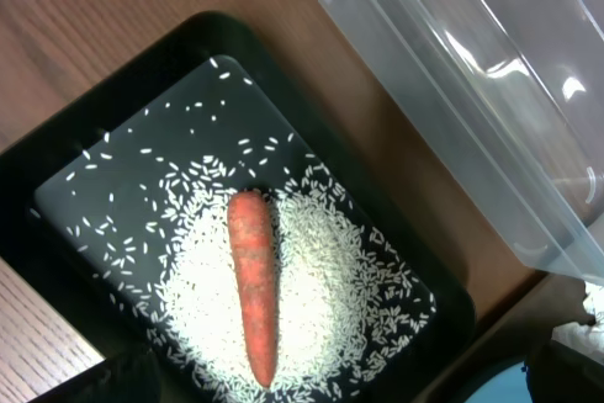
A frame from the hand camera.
(1) What distance lies between the carrot near x=248, y=213 and the tips of the gripper in millimetres? Number only.
Solution: 172
